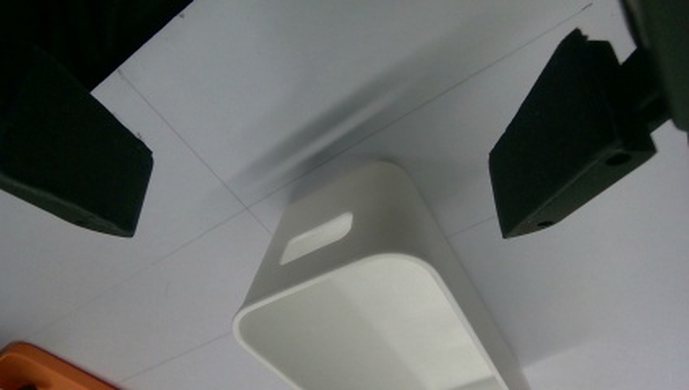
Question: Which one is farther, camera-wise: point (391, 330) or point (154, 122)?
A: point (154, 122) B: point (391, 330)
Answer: B: point (391, 330)

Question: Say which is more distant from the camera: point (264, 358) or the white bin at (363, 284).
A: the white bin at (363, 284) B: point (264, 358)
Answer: A: the white bin at (363, 284)

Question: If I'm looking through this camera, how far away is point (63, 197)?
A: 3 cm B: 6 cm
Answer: B: 6 cm

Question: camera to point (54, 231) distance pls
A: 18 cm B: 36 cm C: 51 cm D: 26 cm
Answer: D: 26 cm

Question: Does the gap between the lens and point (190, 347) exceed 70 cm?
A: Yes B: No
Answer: B: No

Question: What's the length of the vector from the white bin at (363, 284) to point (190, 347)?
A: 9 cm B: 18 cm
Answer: B: 18 cm

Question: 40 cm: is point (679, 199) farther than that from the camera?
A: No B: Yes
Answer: A: No

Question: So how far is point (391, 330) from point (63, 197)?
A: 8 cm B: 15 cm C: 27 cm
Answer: C: 27 cm

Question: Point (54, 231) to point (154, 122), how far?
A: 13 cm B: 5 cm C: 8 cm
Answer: A: 13 cm

